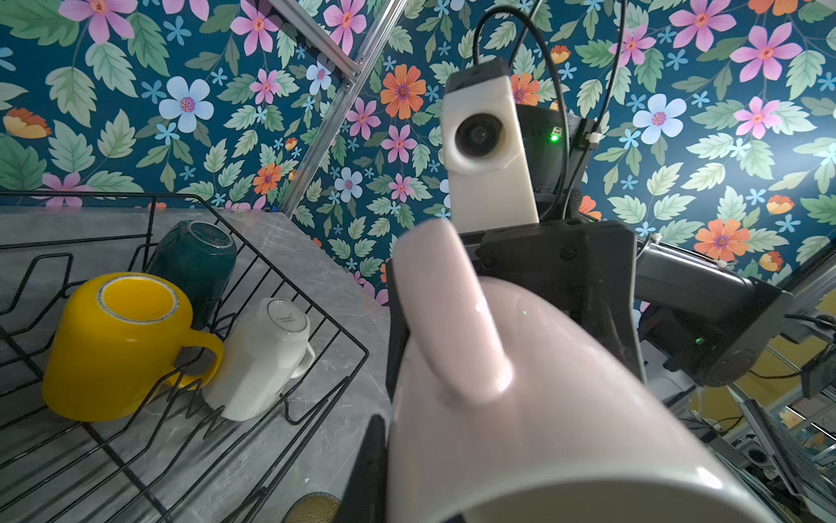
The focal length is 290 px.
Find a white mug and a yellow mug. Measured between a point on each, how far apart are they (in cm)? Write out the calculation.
White mug: pixel (268, 349), depth ≈ 28.8 cm
Yellow mug: pixel (123, 333), depth ≈ 22.1 cm
Gap in the image plane ≈ 8.5 cm
Depth gap = 28.8 − 22.1 = 6.7 cm
Total distance = √(gap in the image plane² + depth gap²) = √(8.5² + 6.7²) = 10.8 cm
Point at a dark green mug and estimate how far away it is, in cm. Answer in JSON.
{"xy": [193, 260], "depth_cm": 31.1}
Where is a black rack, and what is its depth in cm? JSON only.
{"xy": [175, 395], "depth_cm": 28.2}
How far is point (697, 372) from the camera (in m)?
0.330
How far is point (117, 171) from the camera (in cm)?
46.0
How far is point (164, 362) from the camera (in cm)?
25.8
